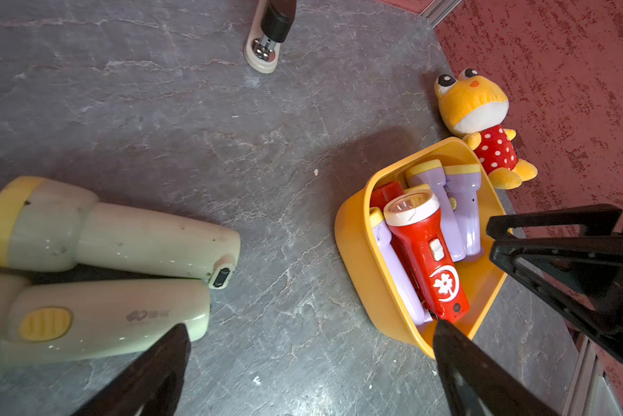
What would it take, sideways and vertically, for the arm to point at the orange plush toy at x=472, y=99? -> 257 mm right and 35 mm up
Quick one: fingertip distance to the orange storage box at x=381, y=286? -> 126 mm
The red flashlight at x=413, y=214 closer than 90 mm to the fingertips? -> Nope
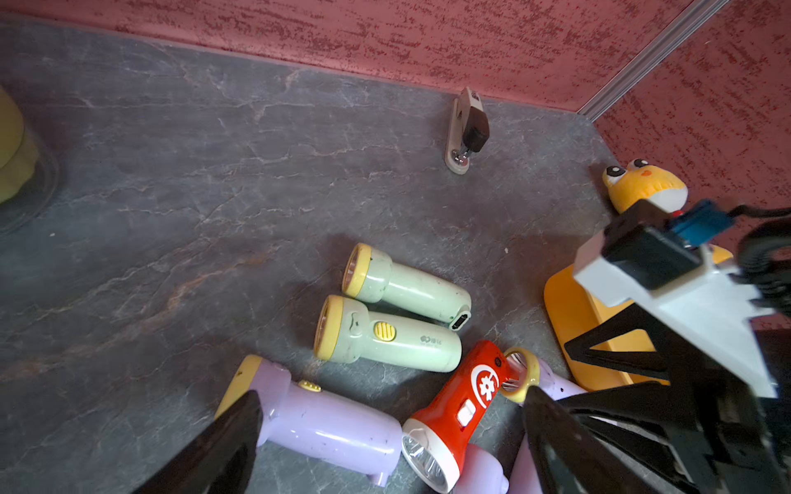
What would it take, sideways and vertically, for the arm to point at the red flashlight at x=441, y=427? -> 35 mm right and 111 mm down
